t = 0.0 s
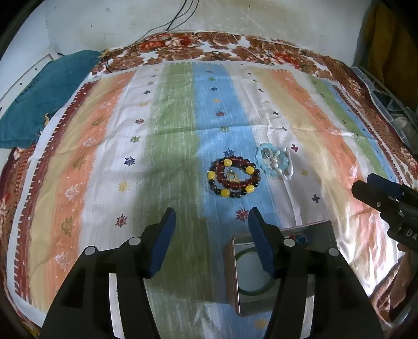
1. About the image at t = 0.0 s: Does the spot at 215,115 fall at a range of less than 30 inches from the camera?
yes
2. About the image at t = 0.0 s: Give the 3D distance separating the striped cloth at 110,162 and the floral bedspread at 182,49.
25.0 inches
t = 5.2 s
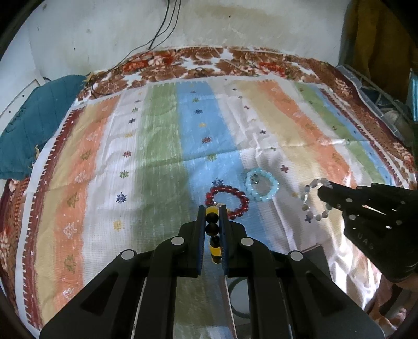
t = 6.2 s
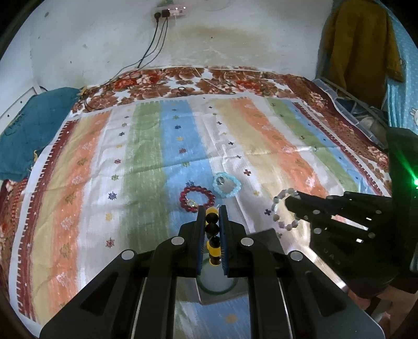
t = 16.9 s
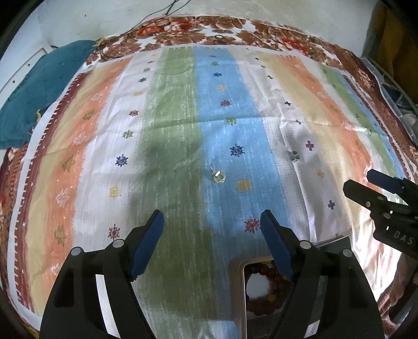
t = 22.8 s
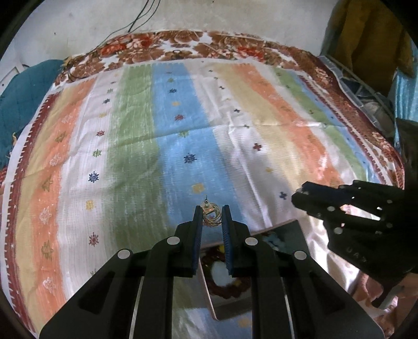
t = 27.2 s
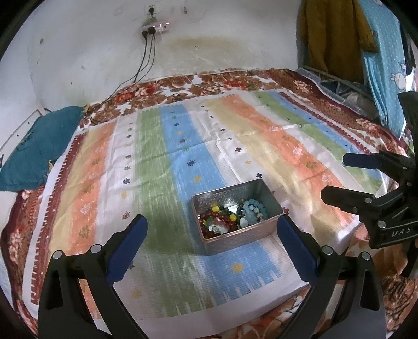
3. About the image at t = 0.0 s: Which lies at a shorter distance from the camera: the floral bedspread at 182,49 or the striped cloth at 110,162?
the striped cloth
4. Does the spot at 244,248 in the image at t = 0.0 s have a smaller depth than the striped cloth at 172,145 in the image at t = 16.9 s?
yes
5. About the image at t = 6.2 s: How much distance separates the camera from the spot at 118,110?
22.1 inches
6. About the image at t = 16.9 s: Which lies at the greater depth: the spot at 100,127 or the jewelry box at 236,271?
the spot at 100,127
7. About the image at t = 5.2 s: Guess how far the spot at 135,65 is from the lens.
24.1 inches
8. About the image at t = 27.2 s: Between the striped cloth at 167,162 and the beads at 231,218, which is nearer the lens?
the beads
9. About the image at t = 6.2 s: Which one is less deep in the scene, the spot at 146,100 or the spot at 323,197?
the spot at 323,197
